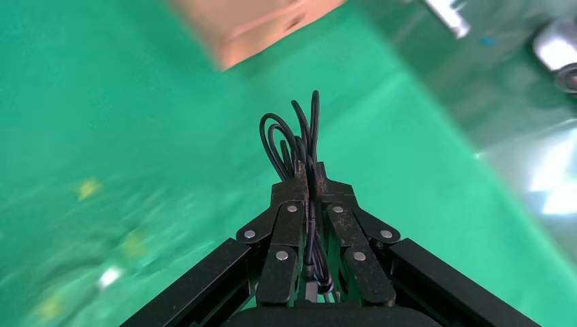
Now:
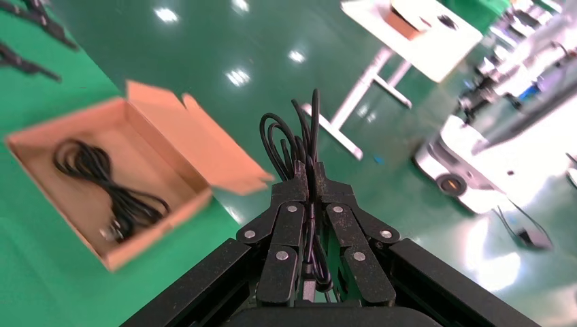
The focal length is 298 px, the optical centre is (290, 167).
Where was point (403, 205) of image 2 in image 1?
[506, 99]
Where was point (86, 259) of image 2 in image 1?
[191, 42]
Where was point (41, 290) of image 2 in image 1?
[140, 69]
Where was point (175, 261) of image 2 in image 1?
[305, 65]
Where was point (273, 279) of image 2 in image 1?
on the gripper
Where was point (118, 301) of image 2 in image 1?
[237, 100]
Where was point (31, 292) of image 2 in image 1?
[128, 69]
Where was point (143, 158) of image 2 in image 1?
out of view
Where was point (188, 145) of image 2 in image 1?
out of view
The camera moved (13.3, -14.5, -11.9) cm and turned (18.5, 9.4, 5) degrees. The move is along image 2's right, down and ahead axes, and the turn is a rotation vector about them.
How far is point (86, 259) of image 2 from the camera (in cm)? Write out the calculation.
Same point in image 1: (191, 42)
Lens distortion: small
Without the rotation = (191, 42) rotated by (-18.5, -9.4, -5) degrees = (136, 151)
Parallax in y = 151 - 259 = -108 px
Pixels from centre = 151 - 167 = -16 px
Depth = (focal length · move down - pixels from centre · move ahead) / parallax = (298 · (-14.5) - (-16) · (-11.9)) / (-108) = (-4321 - 190.4) / (-108) = -4511.4 / (-108) = 41.8 cm
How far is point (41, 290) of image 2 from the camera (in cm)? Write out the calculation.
Same point in image 1: (140, 69)
Lens distortion: small
Without the rotation = (140, 69) rotated by (-18.5, -9.4, -5) degrees = (77, 180)
Parallax in y = 180 - 290 = -110 px
Pixels from centre = 180 - 167 = 13 px
Depth = (focal length · move down - pixels from centre · move ahead) / parallax = (298 · (-14.5) - 13 · (-11.9)) / (-110) = (-4321 - (-154.7)) / (-110) = -4166.3 / (-110) = 37.9 cm
